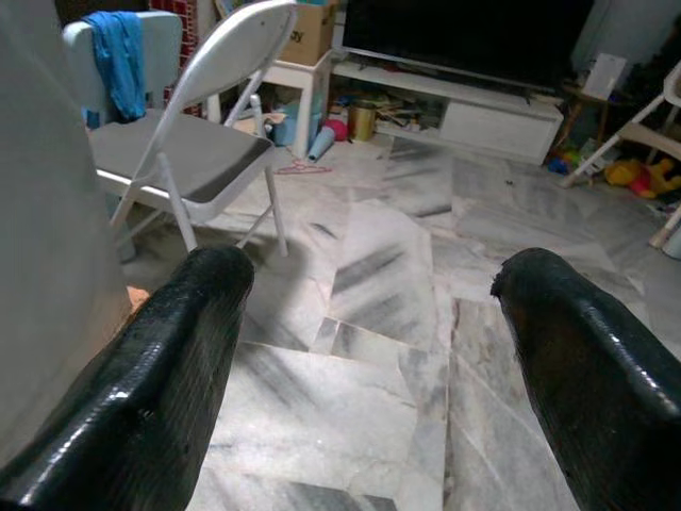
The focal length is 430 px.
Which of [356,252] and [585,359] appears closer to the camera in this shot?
[585,359]

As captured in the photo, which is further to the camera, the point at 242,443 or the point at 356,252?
the point at 356,252

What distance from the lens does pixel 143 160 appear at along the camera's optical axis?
2.557 feet

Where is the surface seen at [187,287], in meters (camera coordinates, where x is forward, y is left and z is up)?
(0.071, 0.025, -0.006)

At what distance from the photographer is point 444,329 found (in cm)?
118.1

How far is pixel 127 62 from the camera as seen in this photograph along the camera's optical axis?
0.940 m

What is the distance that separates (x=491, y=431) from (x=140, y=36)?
1.188 metres

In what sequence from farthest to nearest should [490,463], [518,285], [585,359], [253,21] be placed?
[490,463] > [253,21] > [518,285] > [585,359]

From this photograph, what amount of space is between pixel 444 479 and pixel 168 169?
2.636 feet

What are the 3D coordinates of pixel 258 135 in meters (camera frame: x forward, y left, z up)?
(1.115, 0.211, 0.295)

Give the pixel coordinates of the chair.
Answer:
(193, 149)

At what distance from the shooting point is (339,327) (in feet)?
3.716

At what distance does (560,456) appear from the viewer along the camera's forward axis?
0.077 m

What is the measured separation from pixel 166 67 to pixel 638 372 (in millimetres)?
1277

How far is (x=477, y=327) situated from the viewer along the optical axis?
120.7 cm

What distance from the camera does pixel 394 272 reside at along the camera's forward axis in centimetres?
134.6

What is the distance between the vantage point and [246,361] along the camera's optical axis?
1008 mm

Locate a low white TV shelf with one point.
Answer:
(468, 101)

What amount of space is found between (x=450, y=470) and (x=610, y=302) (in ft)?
3.084
